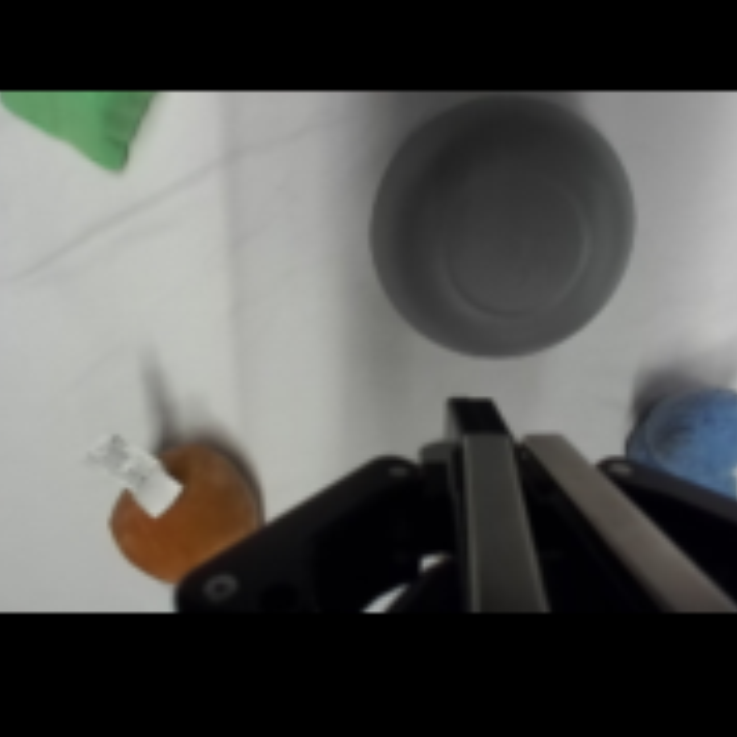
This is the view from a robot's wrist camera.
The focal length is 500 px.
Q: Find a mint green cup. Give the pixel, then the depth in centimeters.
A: I can't spot any mint green cup.
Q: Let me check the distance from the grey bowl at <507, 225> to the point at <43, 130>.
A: Approximately 30.6 centimeters.
